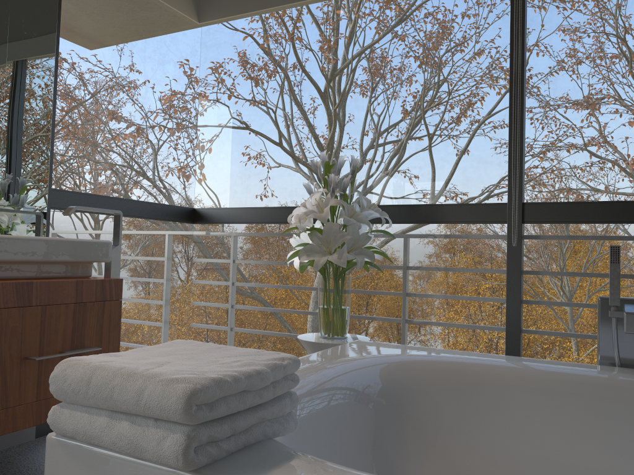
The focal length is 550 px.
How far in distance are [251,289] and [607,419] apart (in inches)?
557

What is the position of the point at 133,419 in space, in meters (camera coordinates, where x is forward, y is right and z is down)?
(0.83, -0.28, 0.28)

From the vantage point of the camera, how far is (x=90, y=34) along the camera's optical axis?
789cm

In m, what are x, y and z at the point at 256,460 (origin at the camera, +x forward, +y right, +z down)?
(0.83, -0.09, 0.35)

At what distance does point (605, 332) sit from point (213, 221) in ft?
6.96

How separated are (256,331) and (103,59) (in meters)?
3.92

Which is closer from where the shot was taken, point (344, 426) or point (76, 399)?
point (76, 399)

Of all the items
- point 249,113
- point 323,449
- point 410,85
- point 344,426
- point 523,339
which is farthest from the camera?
point 523,339

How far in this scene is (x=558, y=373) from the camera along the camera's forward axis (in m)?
1.63

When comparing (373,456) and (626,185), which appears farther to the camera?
(626,185)

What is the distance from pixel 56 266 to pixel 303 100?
372cm

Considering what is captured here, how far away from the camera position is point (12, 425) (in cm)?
175

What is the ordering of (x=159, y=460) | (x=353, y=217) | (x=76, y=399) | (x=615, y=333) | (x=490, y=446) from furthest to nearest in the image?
(x=353, y=217), (x=615, y=333), (x=490, y=446), (x=76, y=399), (x=159, y=460)

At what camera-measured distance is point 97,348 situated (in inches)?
77.9

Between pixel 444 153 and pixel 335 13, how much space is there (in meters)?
11.5

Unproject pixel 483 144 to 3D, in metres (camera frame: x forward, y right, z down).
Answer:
(4.40, 1.33, -0.70)

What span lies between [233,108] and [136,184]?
31.7 ft

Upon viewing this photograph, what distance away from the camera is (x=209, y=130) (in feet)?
19.3

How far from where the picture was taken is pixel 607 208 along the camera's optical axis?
7.40ft

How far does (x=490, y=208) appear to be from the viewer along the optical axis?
247 centimetres

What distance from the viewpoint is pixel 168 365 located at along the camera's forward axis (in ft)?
2.95

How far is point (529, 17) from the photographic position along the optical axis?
4.32 m

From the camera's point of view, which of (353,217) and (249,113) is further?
(249,113)
